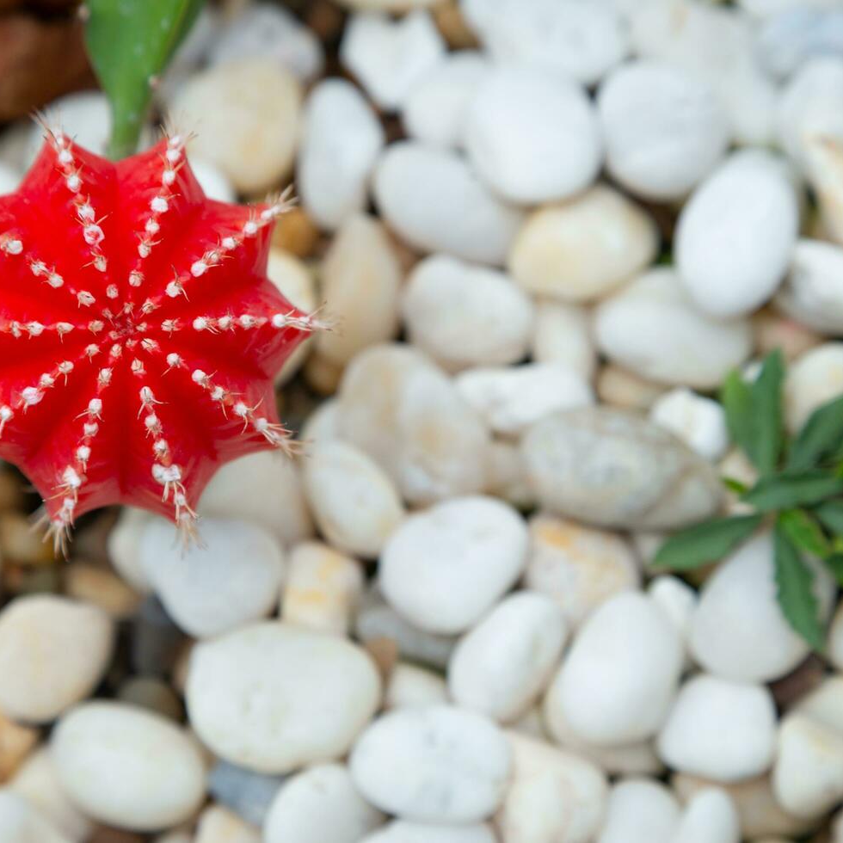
how wide would u say the green leaflet at x=796, y=592 is
Report lengths in centimetres.
Answer:
0.6 cm
Width of the smooth white stone at x=279, y=697 greater than 1 cm?
Answer:
yes
which of the smooth white stone at x=279, y=697 and the star-shaped cactus crown does the camera see from farther away
Answer:
the smooth white stone
